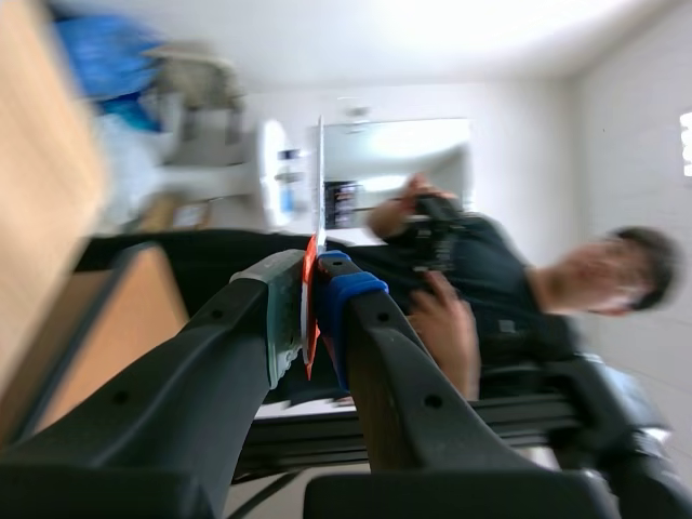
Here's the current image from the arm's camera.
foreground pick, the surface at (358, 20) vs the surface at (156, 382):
the surface at (156, 382)
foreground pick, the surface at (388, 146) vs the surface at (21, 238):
the surface at (21, 238)
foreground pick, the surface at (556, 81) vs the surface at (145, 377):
the surface at (145, 377)
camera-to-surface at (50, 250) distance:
421 millimeters
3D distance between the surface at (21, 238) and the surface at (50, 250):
40 millimeters
